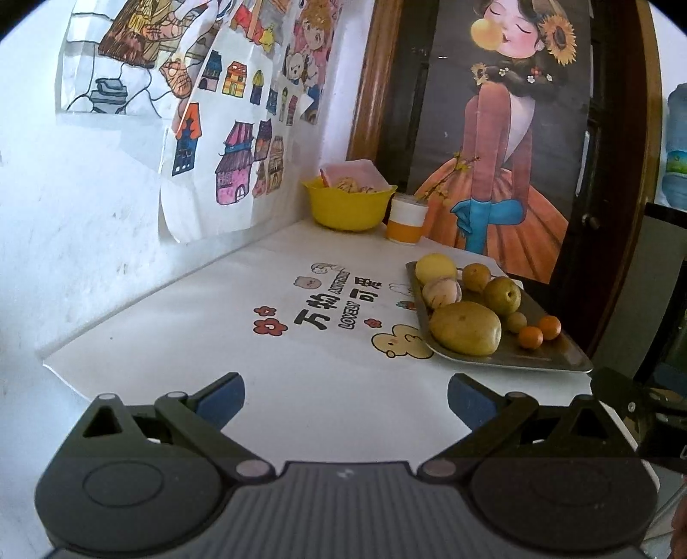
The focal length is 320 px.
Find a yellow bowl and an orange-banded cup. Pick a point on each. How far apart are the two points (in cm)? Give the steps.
Yellow bowl: pixel (335, 208), depth ~ 64.4 cm
Orange-banded cup: pixel (406, 218), depth ~ 66.1 cm
Gap across the image ~ 15.4 cm
Depth gap = 66.1 - 64.4 = 1.7 cm
Total distance = sqrt(gap across the image**2 + depth gap**2) = sqrt(15.4**2 + 1.7**2) = 15.5 cm
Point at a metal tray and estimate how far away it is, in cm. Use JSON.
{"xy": [561, 354], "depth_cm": 30.7}
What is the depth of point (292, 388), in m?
0.212
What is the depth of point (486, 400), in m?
0.099
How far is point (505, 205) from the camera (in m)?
0.932
